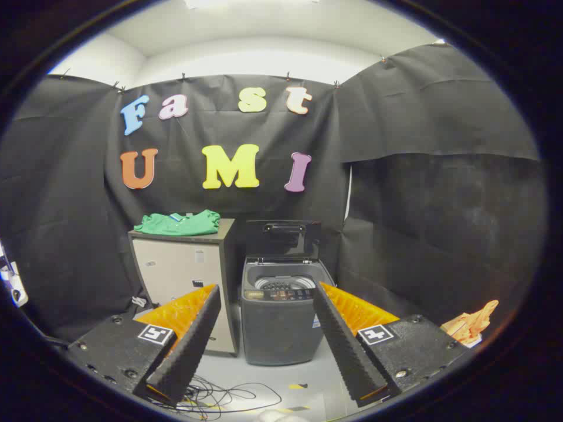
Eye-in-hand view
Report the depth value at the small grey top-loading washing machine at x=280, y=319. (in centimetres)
The small grey top-loading washing machine at x=280, y=319 sits about 61.2 cm away.
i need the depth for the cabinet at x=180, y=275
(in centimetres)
The depth is 58.8 cm.
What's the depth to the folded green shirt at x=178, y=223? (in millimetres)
About 638 mm.
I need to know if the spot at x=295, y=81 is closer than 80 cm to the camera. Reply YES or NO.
NO
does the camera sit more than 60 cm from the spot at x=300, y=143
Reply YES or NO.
YES
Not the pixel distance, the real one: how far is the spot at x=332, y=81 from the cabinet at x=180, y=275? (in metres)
Roughly 1.711 m.
